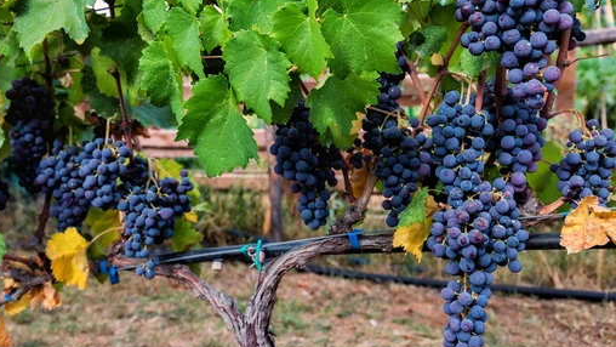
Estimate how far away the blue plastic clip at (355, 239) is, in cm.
163.3
